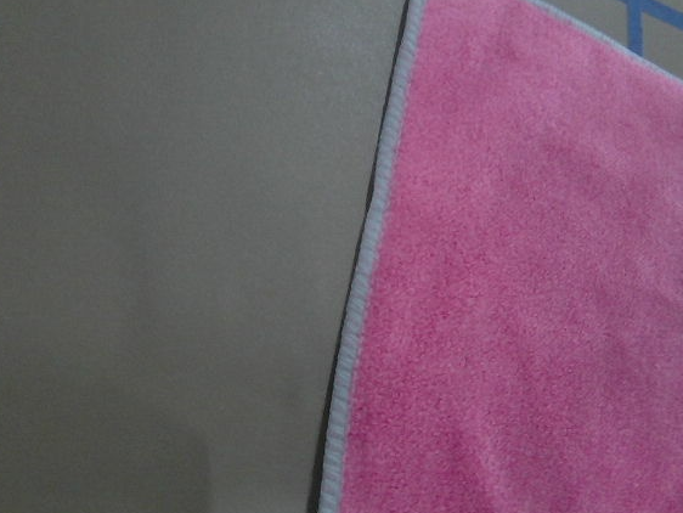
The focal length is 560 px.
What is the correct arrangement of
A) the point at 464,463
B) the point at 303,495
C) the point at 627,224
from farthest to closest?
the point at 627,224 → the point at 464,463 → the point at 303,495

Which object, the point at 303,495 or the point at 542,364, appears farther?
the point at 542,364

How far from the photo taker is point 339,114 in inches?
8.17

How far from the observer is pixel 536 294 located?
228 millimetres

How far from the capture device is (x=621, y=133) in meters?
0.259

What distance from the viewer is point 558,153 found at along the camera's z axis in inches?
9.52

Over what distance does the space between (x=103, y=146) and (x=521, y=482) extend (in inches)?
7.46

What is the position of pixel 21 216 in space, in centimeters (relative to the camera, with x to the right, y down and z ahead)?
(-9.2, -1.1, 16.3)

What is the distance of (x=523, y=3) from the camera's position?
24.8 centimetres

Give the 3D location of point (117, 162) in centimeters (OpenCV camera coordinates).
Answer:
(-6.9, -2.9, 17.5)

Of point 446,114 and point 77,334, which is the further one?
point 446,114

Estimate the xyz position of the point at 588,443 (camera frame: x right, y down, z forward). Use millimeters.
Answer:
(101, 76, 228)

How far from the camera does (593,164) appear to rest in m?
0.249

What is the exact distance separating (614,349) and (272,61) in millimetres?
182

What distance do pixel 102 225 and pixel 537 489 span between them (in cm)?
18.4

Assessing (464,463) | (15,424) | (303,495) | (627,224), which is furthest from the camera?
(627,224)

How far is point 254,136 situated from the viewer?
0.635ft

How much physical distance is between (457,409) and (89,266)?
0.442 ft

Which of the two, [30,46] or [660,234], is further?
[660,234]

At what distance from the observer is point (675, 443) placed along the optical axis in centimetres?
24.5

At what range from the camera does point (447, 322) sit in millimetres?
211

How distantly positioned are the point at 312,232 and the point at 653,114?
18.5 cm

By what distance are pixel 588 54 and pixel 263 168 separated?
0.168m
